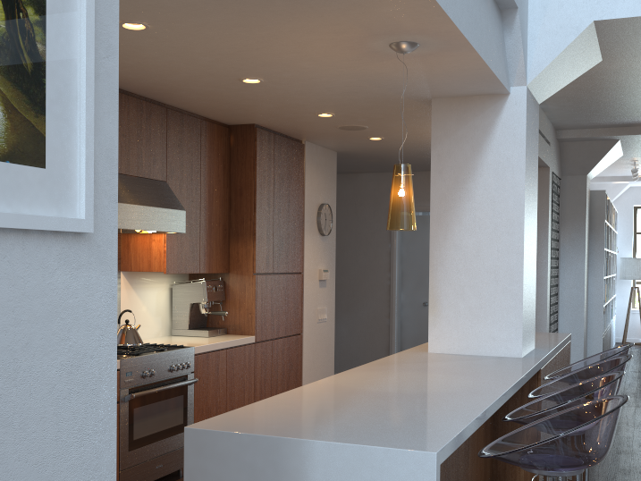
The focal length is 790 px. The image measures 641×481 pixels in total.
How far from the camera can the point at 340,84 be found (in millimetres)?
4784

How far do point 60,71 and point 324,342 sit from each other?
6.35 meters

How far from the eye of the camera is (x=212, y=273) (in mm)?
5983

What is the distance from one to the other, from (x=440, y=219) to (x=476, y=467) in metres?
1.59

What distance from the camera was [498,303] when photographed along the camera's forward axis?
194 inches

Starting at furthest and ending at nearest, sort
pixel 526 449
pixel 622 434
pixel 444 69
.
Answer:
pixel 622 434 > pixel 444 69 > pixel 526 449

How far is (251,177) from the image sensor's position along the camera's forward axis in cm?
617

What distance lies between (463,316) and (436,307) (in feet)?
0.60

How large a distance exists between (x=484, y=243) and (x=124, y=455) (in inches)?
99.8

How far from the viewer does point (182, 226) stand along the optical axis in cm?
533

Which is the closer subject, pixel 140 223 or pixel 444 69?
pixel 444 69

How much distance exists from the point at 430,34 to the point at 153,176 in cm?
232

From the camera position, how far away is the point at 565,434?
7.68ft

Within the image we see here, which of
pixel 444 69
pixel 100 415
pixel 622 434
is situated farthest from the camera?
pixel 622 434

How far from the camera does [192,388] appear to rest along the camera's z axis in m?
5.29

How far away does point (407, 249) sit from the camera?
1006cm

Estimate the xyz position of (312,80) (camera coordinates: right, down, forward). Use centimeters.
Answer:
(-5, -93, 468)

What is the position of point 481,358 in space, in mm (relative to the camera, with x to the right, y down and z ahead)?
(991, 724, 4835)

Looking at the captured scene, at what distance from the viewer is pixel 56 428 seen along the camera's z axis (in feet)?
3.86

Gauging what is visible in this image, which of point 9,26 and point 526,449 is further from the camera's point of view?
point 526,449

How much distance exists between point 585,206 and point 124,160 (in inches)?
256

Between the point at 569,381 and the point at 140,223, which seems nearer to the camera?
the point at 569,381

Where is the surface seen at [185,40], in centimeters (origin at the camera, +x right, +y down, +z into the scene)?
(-65, -96, 389)
